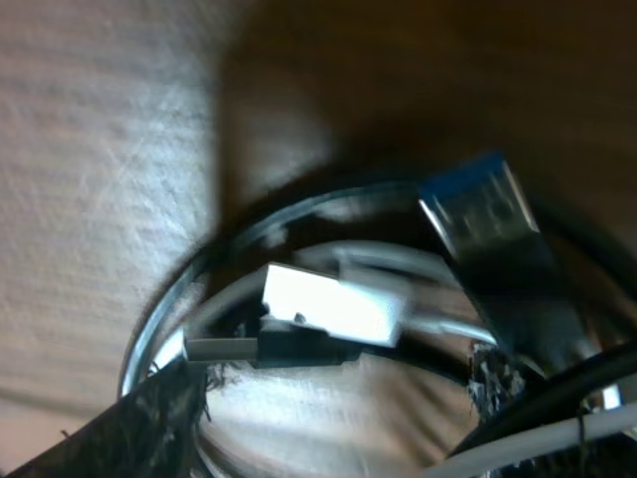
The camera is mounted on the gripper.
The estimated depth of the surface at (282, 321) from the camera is 8.1 cm.
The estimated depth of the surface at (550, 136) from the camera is 6.8 cm.
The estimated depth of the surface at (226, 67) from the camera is 6.7 cm.
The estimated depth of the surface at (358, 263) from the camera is 8.3 cm.
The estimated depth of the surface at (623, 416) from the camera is 6.5 cm.
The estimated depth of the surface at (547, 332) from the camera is 7.4 cm.
